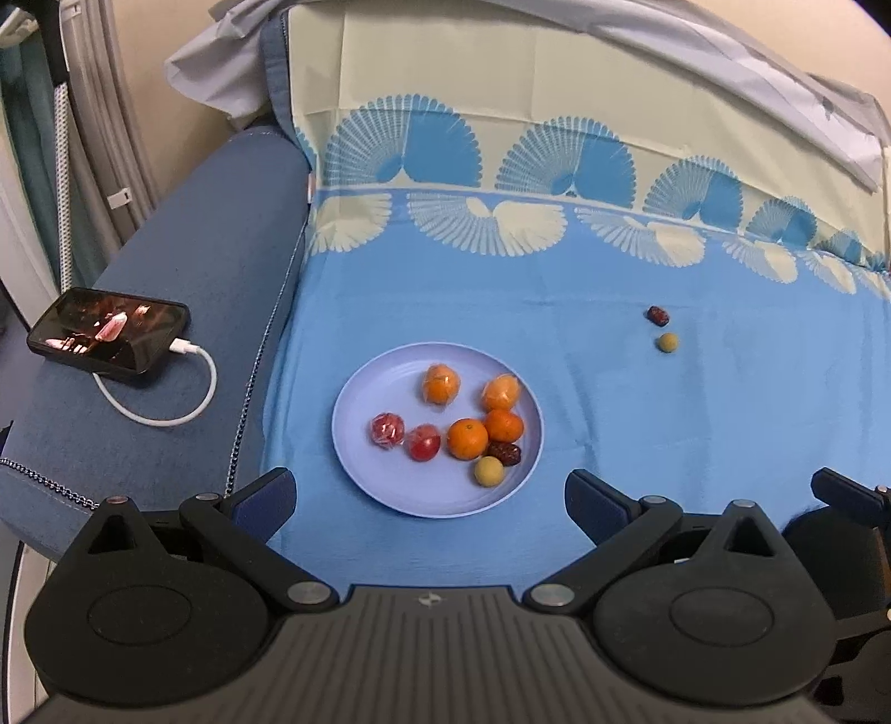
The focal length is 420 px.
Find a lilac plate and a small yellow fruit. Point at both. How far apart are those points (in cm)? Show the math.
Lilac plate: pixel (437, 488), depth: about 36.4 cm
Small yellow fruit: pixel (490, 471), depth: about 35.8 cm
Gap in the image plane: about 4.9 cm
Depth gap = 36.4 - 35.8 = 0.6 cm
Straight-line distance = sqrt(gap in the image plane^2 + depth gap^2) = sqrt(4.9^2 + 0.6^2) = 4.9 cm
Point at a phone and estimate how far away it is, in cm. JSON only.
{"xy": [116, 335], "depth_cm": 24.8}
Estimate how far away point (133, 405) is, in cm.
23.5
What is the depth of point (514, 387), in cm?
41.0
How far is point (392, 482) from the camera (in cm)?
36.6
